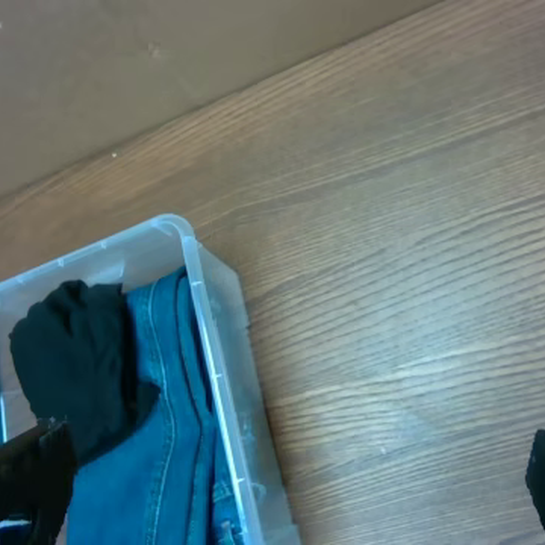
The left/right displacement of the blue cloth near column 146, row 486 relative to the tool tip is 5.9 inches left.
To point right at the blue cloth near column 146, row 486, the image-frame shift for the gripper is down.
To bring the tool in line with the black garment near column 71, row 339, nudge it left.
The gripper's remaining advance to be level with the black garment near column 71, row 339 is 12.7 inches.
To line up with the container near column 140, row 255, the gripper must shift left.
